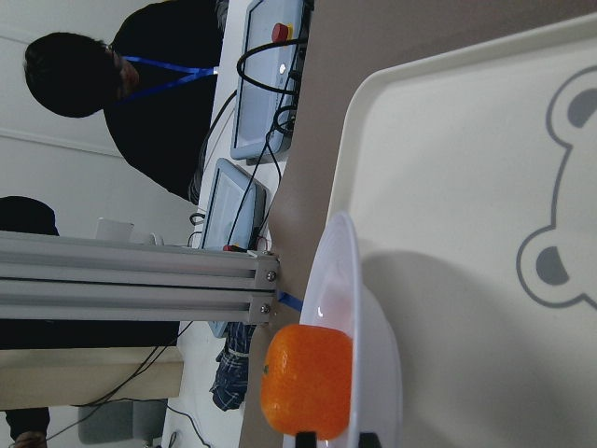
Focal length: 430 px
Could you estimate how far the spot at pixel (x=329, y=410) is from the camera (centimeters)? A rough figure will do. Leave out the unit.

19

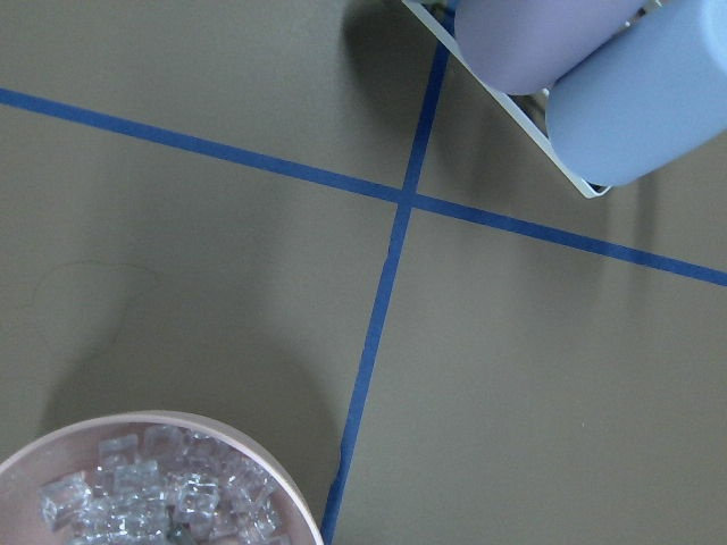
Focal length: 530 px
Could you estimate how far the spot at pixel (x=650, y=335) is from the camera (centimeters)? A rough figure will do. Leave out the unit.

39

